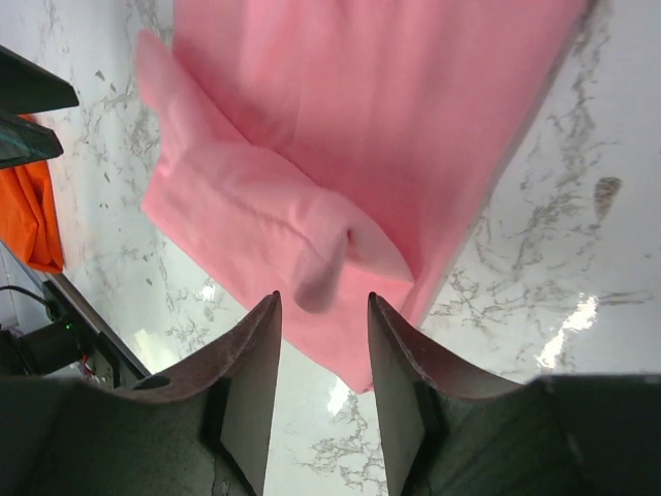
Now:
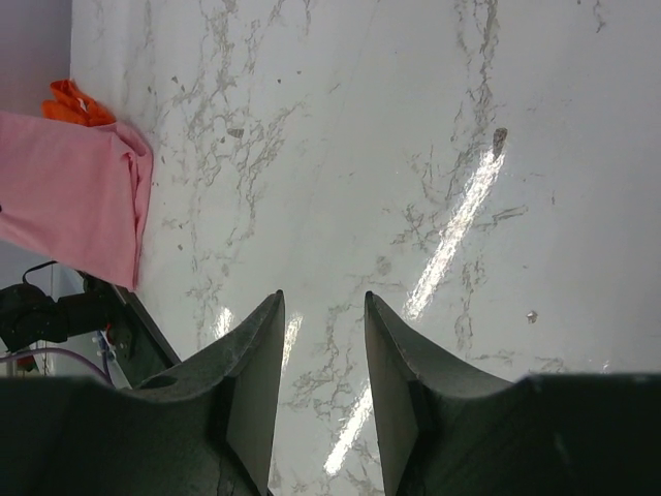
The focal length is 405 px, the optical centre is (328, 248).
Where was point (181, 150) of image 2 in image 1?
[127, 167]
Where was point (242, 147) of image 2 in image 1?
hidden
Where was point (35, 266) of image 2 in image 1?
out of view
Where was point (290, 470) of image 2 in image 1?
out of view
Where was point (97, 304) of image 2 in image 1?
[66, 334]
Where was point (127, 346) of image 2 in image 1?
[110, 379]
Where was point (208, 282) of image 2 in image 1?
[190, 324]
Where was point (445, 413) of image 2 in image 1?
on the gripper
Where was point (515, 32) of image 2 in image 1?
[645, 21]
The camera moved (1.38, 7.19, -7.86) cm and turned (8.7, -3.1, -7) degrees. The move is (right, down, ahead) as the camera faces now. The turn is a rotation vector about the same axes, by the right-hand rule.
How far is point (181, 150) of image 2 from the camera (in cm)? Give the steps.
In image 1: (127, 167)
Lens distortion: small
Without the rotation = (127, 167) rotated by (-8.7, 3.1, 7) degrees = (165, 209)
Disparity in y = 209 − 150 = 59 px
Pixels from centre = 209 − 248 = -39 px
Depth = (focal length × move down − pixels from centre × move ahead) / disparity = (405 × 7.19 − (-39) × (-7.86)) / 59 = (2911.95 − 306.54) / 59 = 2605.41 / 59 = 44.2 cm
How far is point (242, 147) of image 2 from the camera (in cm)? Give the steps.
In image 1: hidden, so can't triangulate
Estimated depth ≈ 36.5 cm
